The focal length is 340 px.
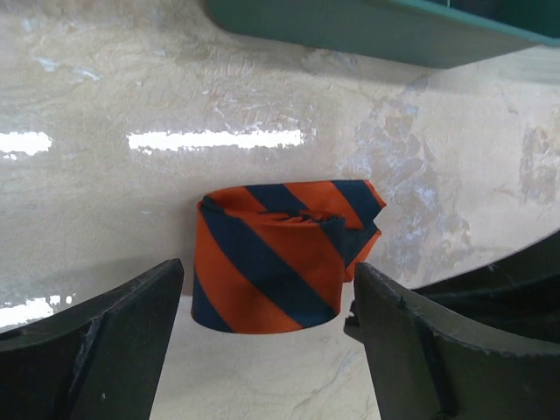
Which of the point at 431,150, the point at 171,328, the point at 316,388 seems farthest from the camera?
the point at 431,150

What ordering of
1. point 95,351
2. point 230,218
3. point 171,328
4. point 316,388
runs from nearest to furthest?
point 95,351 < point 171,328 < point 230,218 < point 316,388

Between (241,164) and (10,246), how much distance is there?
12.4 centimetres

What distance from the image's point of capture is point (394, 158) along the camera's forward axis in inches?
10.51

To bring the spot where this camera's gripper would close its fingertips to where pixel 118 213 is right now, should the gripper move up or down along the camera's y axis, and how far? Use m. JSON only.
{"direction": "up", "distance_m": 0.024}

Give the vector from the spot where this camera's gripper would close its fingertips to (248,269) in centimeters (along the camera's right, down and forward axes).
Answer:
(-0.9, 0.2, 1.3)

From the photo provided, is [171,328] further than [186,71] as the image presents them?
No

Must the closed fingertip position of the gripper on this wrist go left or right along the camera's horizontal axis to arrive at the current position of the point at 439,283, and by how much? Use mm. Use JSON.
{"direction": "right", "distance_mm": 77}

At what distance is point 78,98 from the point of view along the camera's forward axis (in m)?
0.17

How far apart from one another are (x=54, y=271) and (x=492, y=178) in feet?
1.17

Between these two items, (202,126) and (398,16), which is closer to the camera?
(398,16)

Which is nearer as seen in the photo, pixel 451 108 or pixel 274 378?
pixel 274 378

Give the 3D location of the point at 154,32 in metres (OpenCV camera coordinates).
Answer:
(-0.071, -0.097, 0.182)

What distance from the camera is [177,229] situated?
196mm

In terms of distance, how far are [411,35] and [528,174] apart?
246 mm

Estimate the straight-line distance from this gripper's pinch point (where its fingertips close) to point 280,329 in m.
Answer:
0.04

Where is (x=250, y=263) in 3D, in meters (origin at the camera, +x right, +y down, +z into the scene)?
(-0.016, 0.024, 0.160)

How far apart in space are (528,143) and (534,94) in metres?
0.05

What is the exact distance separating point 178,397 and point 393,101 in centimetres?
25.3

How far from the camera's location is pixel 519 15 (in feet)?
0.78

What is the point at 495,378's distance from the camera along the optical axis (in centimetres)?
5.1

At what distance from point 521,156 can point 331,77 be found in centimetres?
23.9

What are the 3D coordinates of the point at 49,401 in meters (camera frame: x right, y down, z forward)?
(-0.045, 0.036, 0.065)

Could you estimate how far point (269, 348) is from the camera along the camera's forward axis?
0.752 feet

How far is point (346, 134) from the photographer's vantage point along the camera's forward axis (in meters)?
0.24

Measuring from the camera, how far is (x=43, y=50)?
0.527 feet

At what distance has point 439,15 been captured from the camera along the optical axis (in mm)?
164
